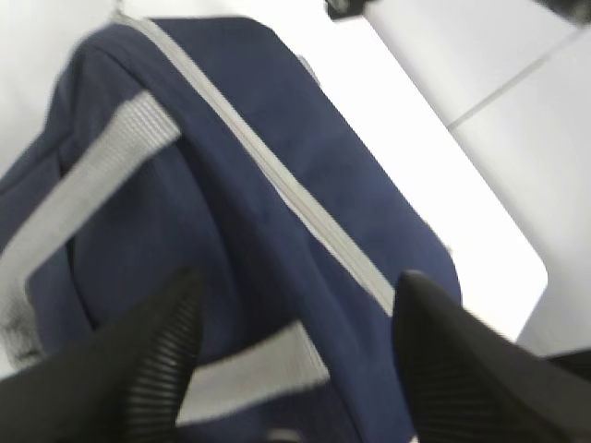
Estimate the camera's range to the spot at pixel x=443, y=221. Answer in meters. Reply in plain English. Measured from the camera, the spot at pixel x=443, y=221 is 0.547m away.
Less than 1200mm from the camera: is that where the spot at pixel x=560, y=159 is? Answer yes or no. yes
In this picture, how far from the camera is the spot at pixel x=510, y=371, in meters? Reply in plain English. From the viewpoint of this photo, the spot at pixel x=510, y=371 is 0.073m away.
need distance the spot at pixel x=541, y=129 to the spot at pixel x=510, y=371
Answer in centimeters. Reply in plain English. distance from the spot at pixel x=541, y=129 to the spot at pixel x=510, y=371 is roughly 63.1cm
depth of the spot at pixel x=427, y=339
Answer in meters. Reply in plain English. The z-distance from the camera to the spot at pixel x=427, y=339 is 0.098m.
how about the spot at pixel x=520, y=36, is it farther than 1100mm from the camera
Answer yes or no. no
